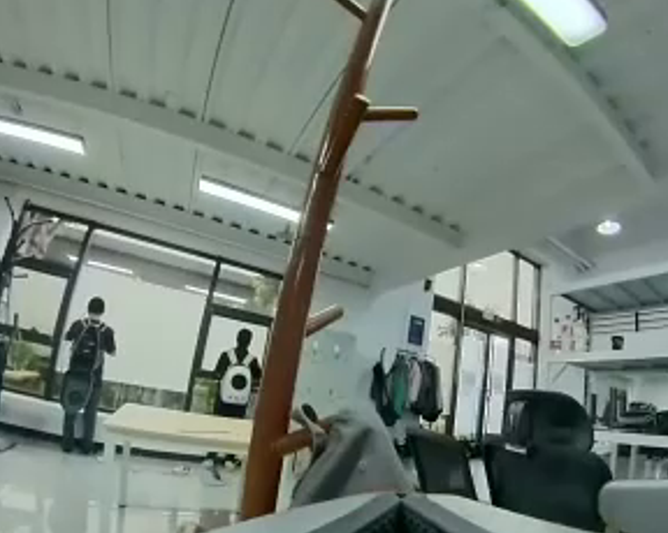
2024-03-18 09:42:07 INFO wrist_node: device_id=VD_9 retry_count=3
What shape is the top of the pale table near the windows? Rectangular
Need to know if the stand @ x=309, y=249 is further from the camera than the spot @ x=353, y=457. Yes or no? yes
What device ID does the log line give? VD_9
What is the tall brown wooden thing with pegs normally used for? It is normally used for hanging up coats, bags and hats.
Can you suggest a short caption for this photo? Two people with backpacks in a bright workspace
